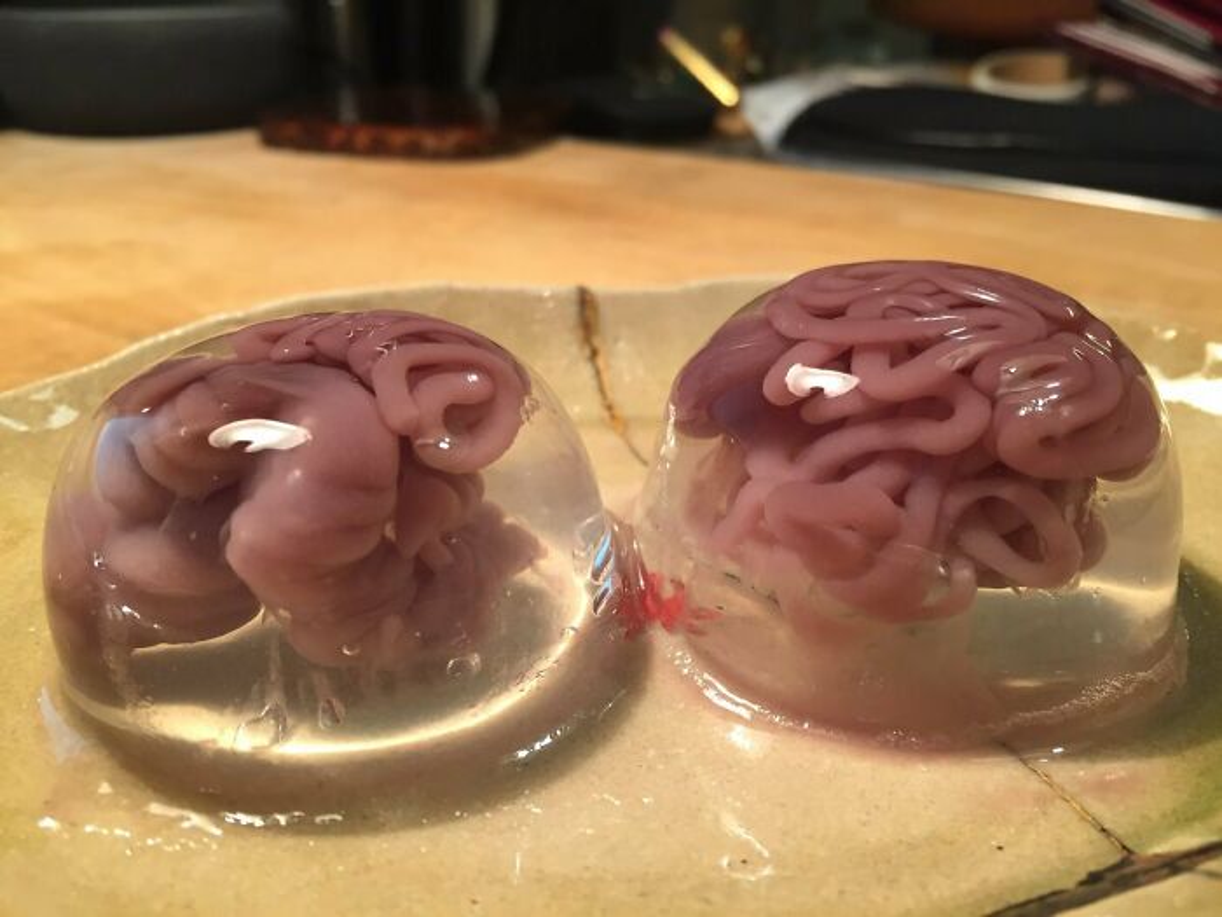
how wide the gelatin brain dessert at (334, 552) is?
Approximately 6.3 centimeters
